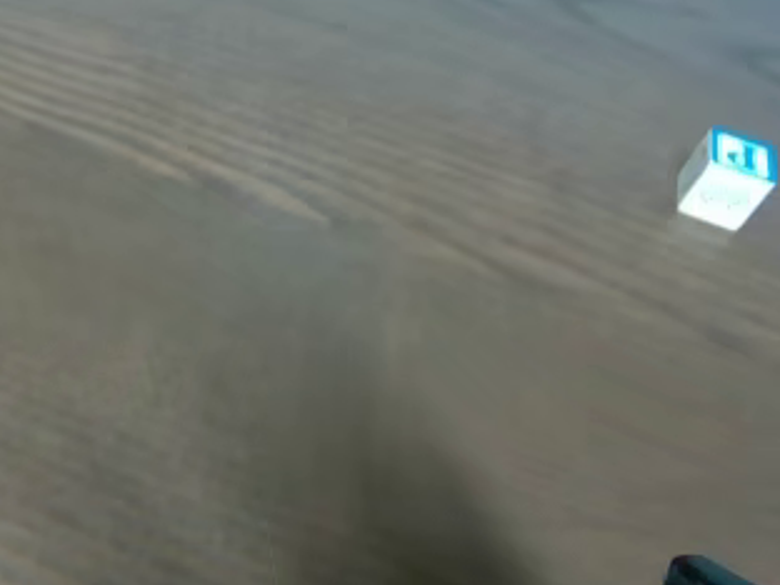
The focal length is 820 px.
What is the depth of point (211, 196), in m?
0.338
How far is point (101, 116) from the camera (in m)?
0.359
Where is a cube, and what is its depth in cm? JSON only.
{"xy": [731, 168], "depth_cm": 35.5}
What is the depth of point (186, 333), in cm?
29.2
